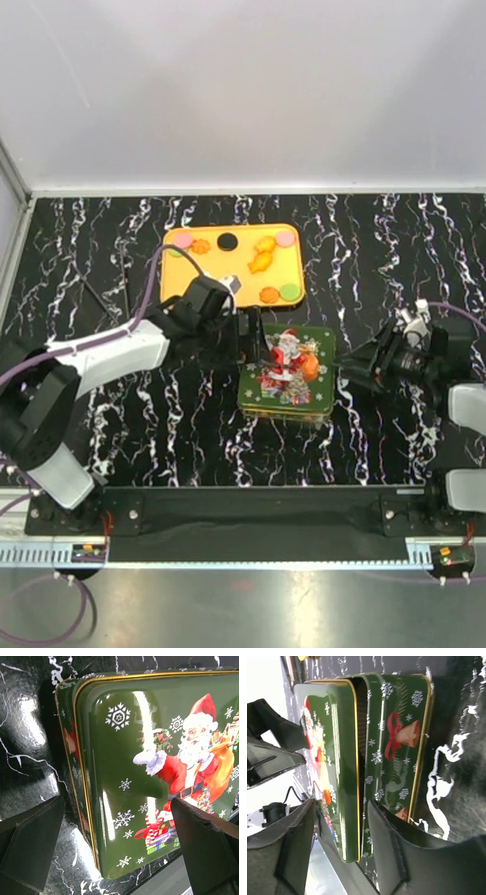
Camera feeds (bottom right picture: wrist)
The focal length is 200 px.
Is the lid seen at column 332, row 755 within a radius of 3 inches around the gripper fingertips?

yes

